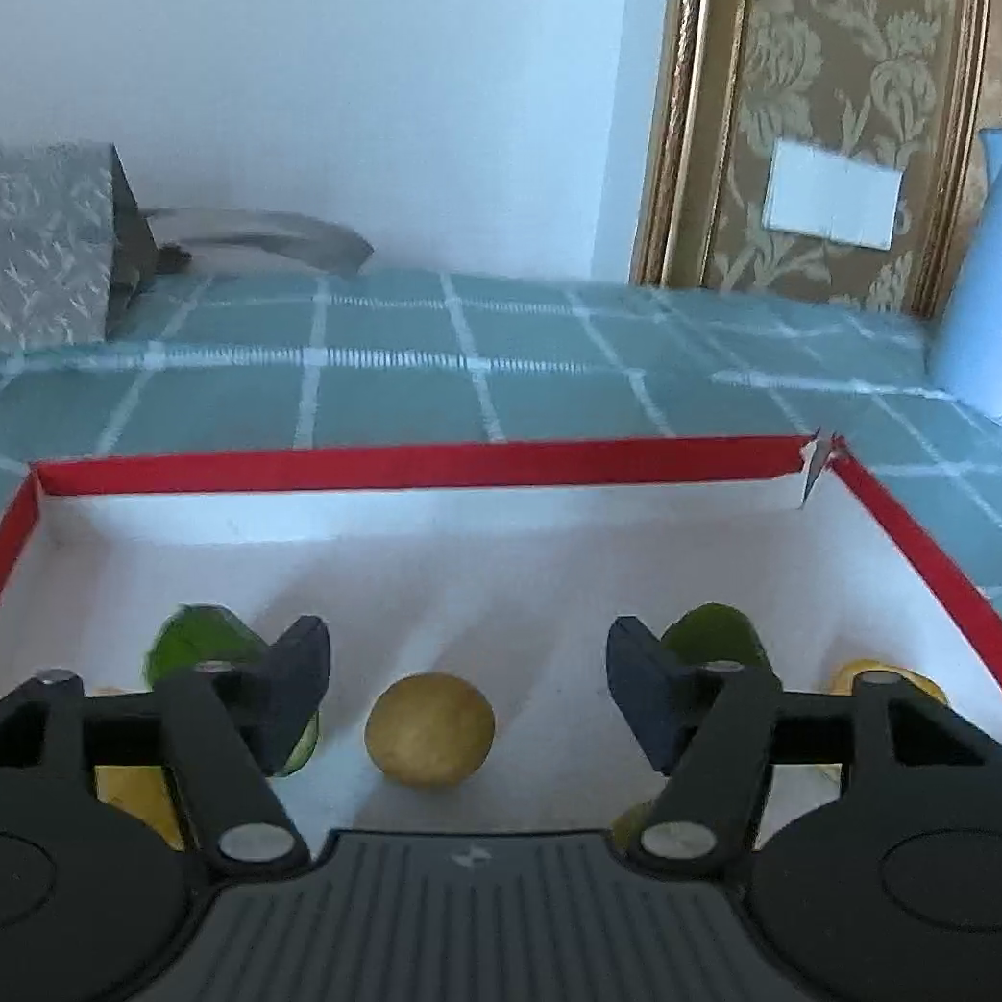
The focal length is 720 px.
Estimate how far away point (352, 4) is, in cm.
55.7
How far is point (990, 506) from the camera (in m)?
0.328
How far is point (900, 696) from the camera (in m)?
0.084
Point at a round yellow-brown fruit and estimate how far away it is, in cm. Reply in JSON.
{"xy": [430, 727], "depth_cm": 15.4}
